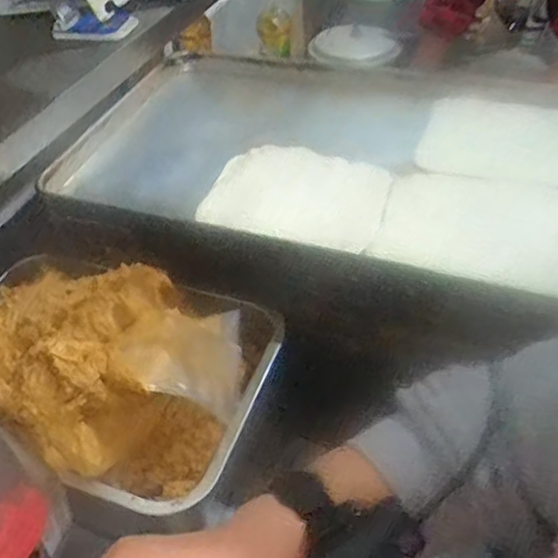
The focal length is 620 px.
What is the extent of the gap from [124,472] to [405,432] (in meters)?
0.286

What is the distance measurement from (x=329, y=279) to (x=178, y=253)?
16.6 centimetres

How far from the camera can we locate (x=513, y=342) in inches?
23.89

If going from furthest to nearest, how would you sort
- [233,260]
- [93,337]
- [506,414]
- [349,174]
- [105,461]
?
[349,174]
[233,260]
[93,337]
[105,461]
[506,414]

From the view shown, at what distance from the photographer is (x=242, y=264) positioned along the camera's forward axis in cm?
63.8

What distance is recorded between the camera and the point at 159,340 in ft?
1.847

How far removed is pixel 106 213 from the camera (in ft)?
2.192

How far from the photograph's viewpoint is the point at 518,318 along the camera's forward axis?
588 mm

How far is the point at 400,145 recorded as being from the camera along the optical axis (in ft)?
3.190

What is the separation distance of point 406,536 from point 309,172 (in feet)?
1.591

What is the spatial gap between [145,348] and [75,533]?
0.240 meters

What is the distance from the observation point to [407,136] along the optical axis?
957 mm

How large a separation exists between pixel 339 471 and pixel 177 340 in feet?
0.744

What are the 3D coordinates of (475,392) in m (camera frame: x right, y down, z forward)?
(0.119, 0.069, 0.390)

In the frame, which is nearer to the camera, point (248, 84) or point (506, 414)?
point (506, 414)

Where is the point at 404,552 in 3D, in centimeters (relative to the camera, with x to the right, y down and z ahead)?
(6.8, 15.0, 34.4)

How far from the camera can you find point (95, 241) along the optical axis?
2.310 feet

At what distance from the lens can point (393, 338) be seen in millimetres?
646

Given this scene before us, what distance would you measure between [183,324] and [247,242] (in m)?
0.107

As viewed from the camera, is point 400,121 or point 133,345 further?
point 400,121

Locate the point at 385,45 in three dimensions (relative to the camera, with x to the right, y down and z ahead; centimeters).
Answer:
(37.5, -82.9, 227.5)

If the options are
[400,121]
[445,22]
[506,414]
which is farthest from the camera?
[445,22]
